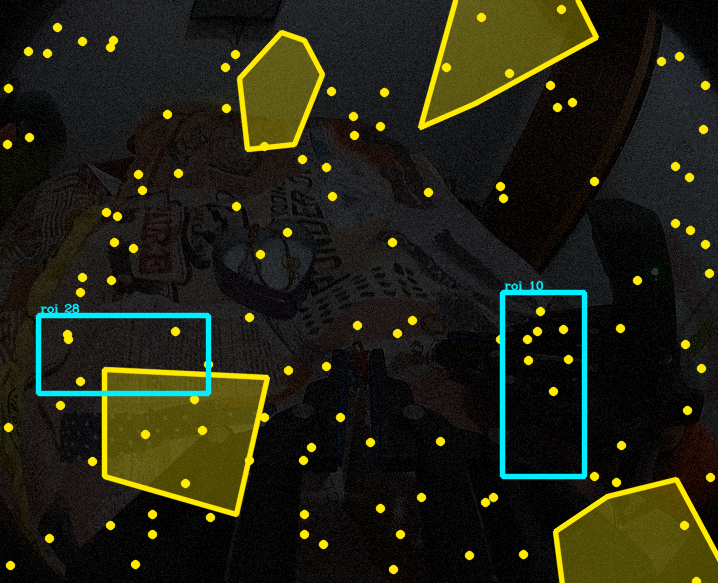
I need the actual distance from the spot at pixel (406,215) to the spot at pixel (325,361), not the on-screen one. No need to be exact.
10 in
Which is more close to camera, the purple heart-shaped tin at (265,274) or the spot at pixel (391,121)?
the purple heart-shaped tin at (265,274)
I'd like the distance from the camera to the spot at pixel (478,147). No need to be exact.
68 in
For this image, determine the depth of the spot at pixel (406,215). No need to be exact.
14 in
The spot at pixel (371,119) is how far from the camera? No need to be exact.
53 in
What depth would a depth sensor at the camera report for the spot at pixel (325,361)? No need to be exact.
7 in
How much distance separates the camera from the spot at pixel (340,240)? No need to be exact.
13 in
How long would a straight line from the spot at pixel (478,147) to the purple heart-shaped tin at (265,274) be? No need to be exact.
82 in
